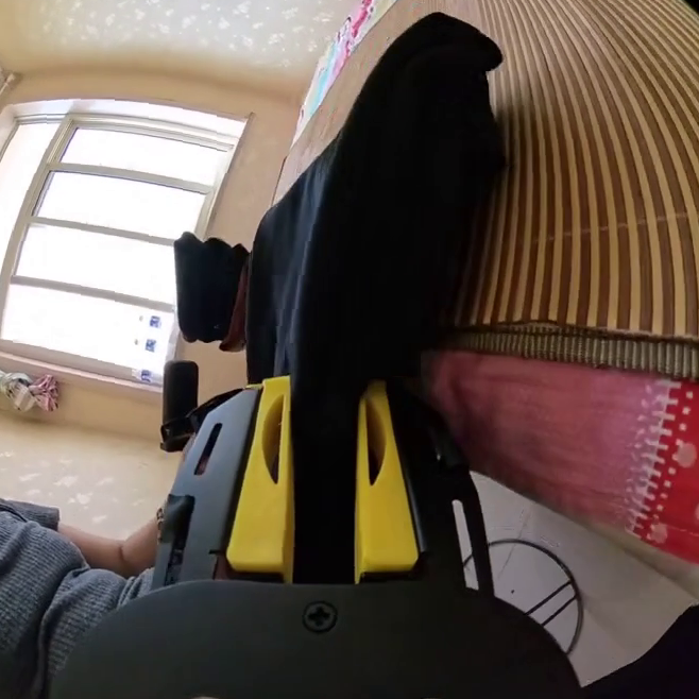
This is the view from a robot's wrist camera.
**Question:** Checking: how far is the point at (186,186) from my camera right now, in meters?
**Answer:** 1.617

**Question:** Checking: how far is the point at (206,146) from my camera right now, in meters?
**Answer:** 1.635

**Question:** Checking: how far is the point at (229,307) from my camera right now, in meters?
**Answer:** 0.835

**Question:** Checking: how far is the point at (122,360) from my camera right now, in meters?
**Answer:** 1.504

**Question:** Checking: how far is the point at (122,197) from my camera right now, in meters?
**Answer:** 1.452

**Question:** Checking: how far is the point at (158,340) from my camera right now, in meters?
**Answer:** 1.597

